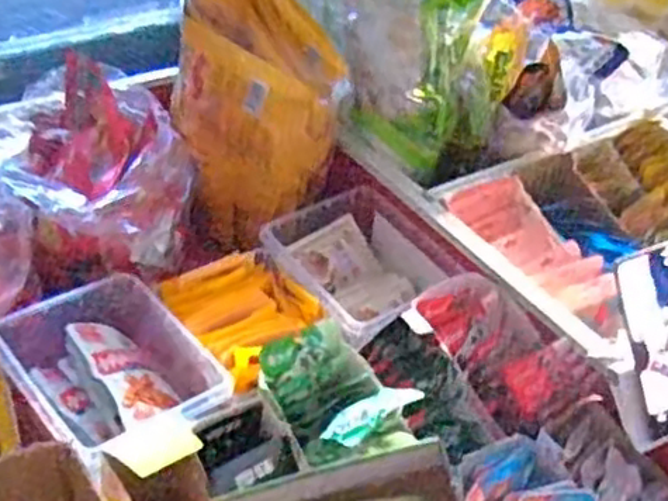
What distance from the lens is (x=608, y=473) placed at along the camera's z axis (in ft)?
2.594

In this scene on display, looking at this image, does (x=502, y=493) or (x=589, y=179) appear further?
(x=589, y=179)

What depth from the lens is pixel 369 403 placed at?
77.8cm

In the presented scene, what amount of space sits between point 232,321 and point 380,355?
159 mm

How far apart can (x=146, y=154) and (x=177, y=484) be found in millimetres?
373

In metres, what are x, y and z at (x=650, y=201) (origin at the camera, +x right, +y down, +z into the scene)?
(0.404, -0.062, 1.105)

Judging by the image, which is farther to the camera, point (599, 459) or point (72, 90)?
point (72, 90)

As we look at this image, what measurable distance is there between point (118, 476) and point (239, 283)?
287mm

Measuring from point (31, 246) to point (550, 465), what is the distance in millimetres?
555

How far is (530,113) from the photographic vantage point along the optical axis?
1128 mm

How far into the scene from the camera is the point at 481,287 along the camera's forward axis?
91.5 centimetres

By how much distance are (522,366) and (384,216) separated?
0.304 m

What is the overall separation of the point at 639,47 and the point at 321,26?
498mm

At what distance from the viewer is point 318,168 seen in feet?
3.482

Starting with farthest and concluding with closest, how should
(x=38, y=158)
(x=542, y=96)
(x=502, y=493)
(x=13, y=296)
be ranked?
1. (x=542, y=96)
2. (x=38, y=158)
3. (x=13, y=296)
4. (x=502, y=493)

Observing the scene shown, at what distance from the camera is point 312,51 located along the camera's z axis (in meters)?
1.047

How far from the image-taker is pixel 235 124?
106.4 centimetres

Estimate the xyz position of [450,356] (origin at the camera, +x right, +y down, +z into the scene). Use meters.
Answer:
(0.117, 0.106, 0.870)

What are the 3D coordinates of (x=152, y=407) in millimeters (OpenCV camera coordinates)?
(-171, 148, 829)

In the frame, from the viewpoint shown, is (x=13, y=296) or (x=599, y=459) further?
(x=13, y=296)

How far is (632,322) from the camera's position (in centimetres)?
75.6

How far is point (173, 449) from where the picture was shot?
0.743 meters

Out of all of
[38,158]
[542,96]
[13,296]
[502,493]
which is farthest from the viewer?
[542,96]
